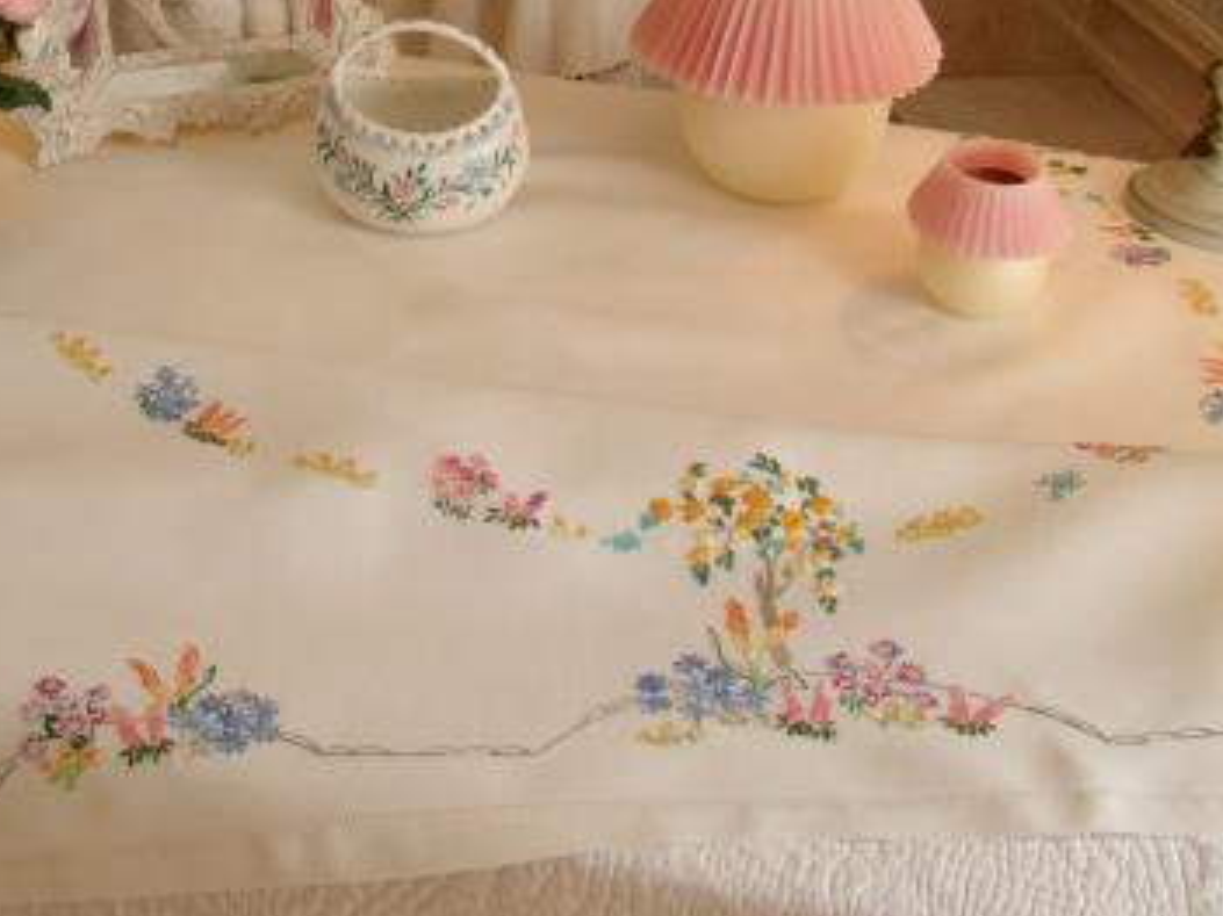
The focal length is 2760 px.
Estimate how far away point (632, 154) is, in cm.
147.3
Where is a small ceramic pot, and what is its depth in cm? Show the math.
Position in the image: (419, 137)
Opposite edges: (315, 120), (527, 154)
Size in pixels = sqrt((527 - 315)**2 + (154 - 120)**2) = 215 px
True size ~ 10.8 cm
Depth = focal length * true size / size in pixels = 2760 * 10.8 / 215 = 138.6 cm
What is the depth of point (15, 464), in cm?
123.1
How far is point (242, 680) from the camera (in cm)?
115.6
